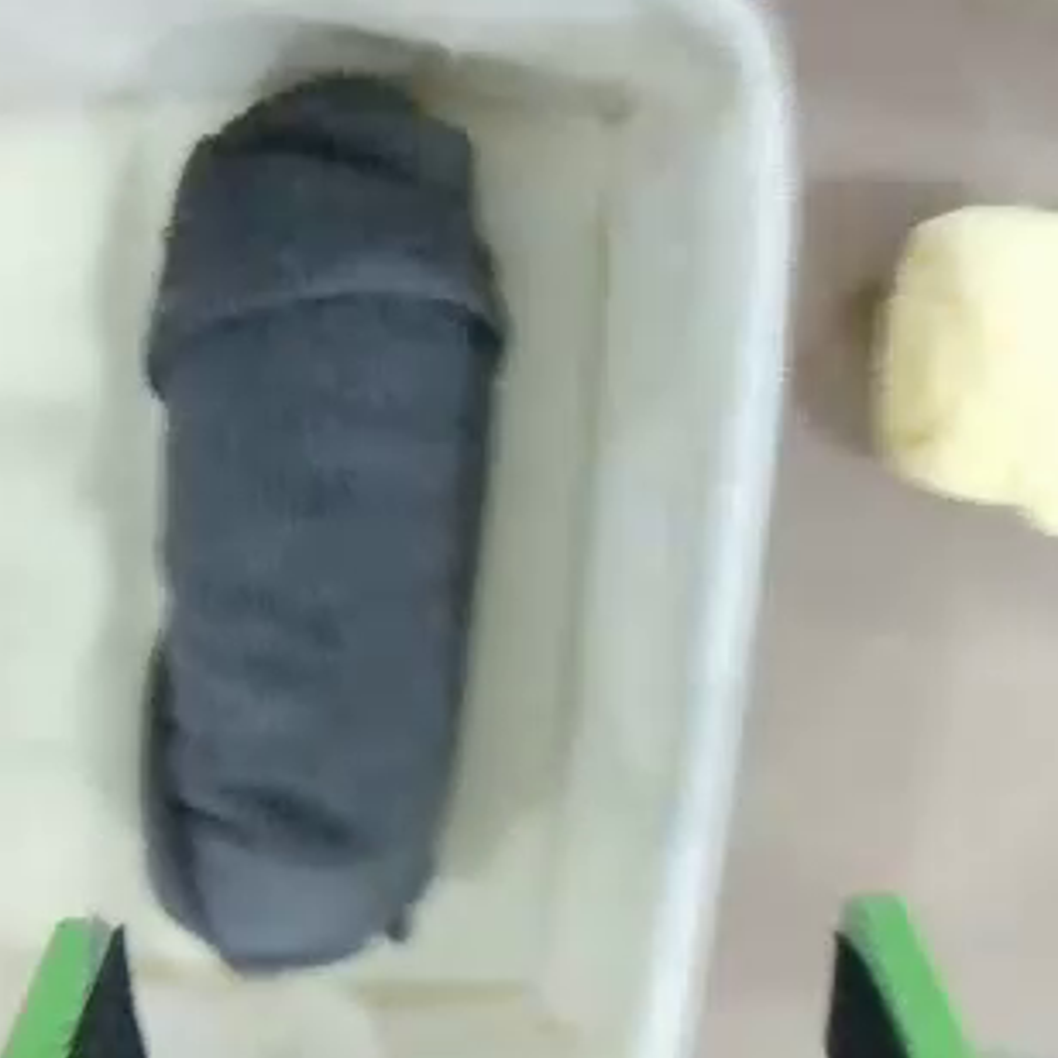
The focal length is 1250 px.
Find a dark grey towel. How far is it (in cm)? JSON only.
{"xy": [324, 348], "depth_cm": 25.2}
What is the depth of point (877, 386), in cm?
33.1
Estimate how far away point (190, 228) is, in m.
0.252
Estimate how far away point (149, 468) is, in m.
0.327
